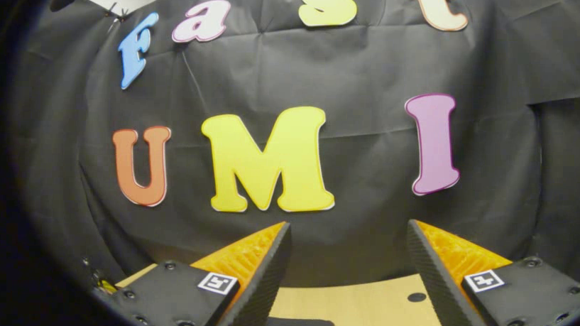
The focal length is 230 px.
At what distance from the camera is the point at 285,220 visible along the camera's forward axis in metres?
0.598

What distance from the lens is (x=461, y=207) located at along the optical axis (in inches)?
21.47

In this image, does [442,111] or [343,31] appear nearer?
[442,111]

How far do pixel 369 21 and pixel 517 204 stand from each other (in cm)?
89.3

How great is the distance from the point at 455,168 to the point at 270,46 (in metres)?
0.697

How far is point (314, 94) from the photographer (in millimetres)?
586

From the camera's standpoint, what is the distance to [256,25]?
0.628 meters

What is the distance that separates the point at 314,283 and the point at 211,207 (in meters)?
0.408

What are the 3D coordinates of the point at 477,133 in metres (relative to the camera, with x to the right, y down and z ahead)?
(0.554, -0.082, 0.506)

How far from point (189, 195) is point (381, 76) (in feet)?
2.273

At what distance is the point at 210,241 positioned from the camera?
0.648m

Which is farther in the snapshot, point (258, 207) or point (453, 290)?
point (258, 207)

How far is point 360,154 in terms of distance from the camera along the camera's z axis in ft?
1.828

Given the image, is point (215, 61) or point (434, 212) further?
point (215, 61)

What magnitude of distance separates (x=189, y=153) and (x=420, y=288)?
2.752ft

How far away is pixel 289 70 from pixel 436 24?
21.11 inches

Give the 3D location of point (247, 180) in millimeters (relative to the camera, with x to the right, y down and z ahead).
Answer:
(-116, 54, 609)

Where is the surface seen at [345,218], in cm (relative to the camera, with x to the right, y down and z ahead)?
(13.7, 16.7, 56.9)

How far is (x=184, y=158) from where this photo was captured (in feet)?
2.112

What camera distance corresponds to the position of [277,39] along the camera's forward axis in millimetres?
615

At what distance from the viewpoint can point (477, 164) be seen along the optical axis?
1.692ft
